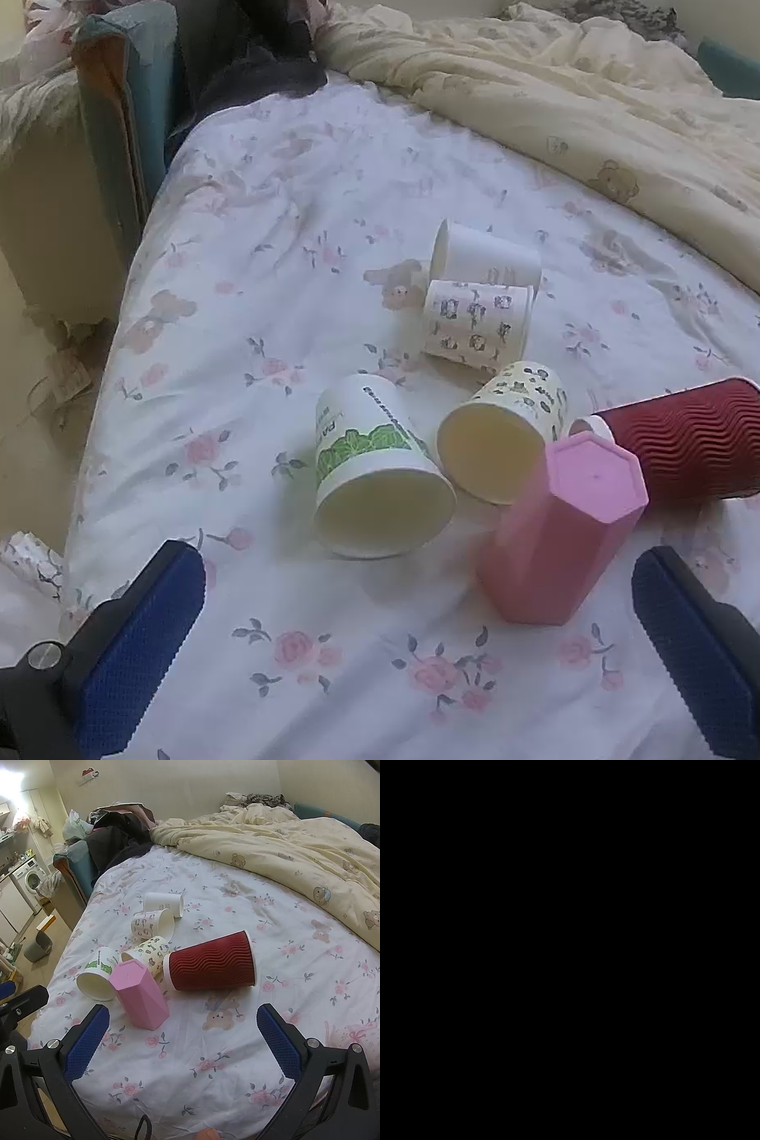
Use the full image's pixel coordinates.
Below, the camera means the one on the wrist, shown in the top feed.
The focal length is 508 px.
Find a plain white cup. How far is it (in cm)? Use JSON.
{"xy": [485, 258], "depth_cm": 37.8}
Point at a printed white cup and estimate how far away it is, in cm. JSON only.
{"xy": [478, 329], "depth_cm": 33.5}
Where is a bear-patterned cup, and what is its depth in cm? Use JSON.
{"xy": [509, 430], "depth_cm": 27.2}
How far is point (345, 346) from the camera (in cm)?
37.1
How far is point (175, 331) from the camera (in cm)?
33.1
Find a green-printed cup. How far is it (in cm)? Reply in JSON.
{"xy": [374, 477], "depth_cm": 22.4}
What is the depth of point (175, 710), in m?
0.18
